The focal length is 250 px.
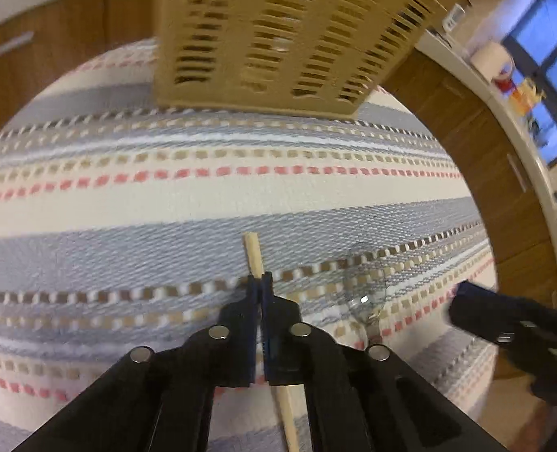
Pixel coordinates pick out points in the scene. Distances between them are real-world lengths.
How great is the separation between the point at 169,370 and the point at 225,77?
0.545 ft

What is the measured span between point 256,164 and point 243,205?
0.107 feet

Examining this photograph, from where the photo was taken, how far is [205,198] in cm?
14.1

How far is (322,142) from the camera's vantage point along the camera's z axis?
191 mm

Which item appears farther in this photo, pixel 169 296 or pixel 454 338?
pixel 454 338

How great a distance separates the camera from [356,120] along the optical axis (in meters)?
0.222

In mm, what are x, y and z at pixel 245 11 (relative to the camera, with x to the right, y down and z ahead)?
(-15, -117, 98)

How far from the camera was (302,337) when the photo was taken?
0.078m

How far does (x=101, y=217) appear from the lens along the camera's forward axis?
0.114 metres

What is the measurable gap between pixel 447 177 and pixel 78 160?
1.218ft

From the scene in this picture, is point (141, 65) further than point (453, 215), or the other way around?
point (453, 215)

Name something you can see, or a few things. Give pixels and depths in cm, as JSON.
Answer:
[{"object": "tan slotted utensil basket", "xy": [281, 30], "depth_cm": 11.4}, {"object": "round desk", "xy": [188, 204], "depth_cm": 13.6}, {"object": "pale wooden chopstick", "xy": [251, 253], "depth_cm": 13.7}]

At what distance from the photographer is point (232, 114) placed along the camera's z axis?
17.1 cm

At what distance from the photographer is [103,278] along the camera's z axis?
0.104 metres

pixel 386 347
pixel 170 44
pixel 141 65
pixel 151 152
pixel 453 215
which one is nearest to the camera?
pixel 386 347

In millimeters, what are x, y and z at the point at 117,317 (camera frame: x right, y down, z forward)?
(-80, 47, 101)

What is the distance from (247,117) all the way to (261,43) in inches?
2.41

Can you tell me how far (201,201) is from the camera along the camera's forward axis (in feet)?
0.457
